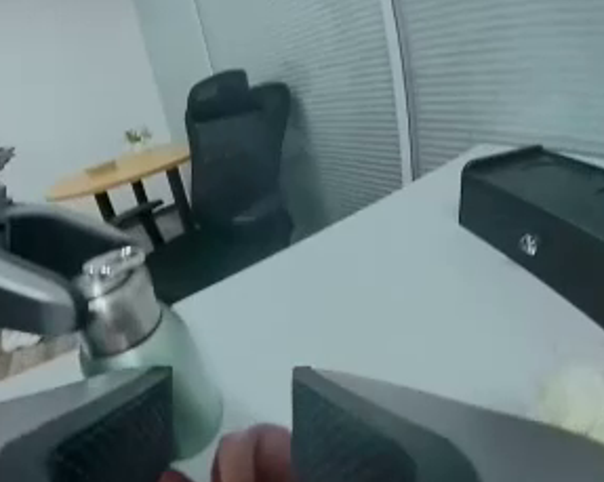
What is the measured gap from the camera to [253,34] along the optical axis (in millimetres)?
1163

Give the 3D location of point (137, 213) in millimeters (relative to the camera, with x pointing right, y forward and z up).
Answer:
(-659, 1168, 106)

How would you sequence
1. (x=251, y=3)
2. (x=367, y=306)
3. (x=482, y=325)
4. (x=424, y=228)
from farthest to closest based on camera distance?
(x=251, y=3)
(x=424, y=228)
(x=367, y=306)
(x=482, y=325)

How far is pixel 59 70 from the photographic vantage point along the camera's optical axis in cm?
186.0

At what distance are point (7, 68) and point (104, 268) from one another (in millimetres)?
2963

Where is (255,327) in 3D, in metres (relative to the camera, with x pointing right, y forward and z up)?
(-0.044, 0.312, -0.087)

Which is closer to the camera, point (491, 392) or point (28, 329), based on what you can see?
point (28, 329)

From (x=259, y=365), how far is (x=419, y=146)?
2.662ft

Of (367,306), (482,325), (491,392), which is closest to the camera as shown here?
(491,392)

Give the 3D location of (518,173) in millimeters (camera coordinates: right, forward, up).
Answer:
(259, 352, 74)

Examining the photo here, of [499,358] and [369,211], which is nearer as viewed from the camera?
[499,358]

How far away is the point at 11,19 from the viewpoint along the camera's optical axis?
1505 millimetres

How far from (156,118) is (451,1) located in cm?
246.0

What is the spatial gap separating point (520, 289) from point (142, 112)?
2.799 m

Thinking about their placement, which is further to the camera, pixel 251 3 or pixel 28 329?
pixel 251 3

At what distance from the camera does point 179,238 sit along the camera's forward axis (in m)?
1.283

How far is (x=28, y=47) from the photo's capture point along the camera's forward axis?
166.0cm

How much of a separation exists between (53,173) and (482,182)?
2872mm

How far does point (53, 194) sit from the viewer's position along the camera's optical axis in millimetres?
1234

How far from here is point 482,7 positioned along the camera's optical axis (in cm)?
57.2

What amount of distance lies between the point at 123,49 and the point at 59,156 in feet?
3.486

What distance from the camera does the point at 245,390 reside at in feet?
0.804

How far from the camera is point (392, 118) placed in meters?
0.907
